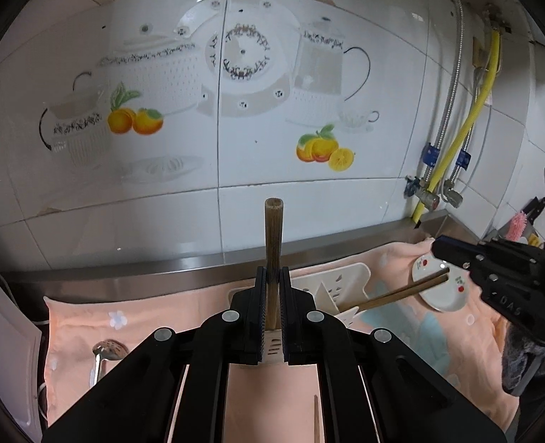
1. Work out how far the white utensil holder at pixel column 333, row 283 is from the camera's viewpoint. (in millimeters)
302
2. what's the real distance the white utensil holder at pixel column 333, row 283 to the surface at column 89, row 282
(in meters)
0.380
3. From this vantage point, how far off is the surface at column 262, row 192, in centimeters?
29.2
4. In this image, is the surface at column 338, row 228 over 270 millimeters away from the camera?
Yes.
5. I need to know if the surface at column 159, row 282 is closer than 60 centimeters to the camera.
Yes.
